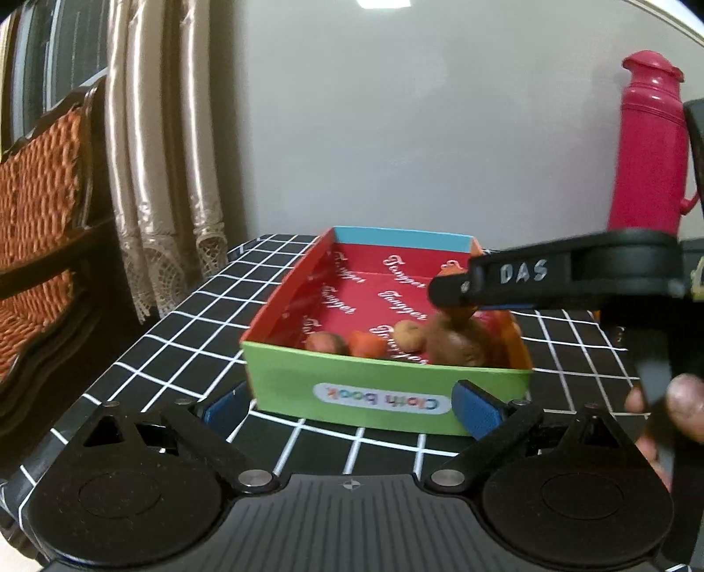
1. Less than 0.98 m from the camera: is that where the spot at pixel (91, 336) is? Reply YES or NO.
YES.
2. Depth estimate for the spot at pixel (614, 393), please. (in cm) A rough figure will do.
20 cm.
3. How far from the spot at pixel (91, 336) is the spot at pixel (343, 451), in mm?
618 mm.
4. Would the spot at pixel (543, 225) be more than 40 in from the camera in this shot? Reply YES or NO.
NO.
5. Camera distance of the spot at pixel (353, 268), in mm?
400 mm.
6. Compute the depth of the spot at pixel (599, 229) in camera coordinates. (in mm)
445 mm.
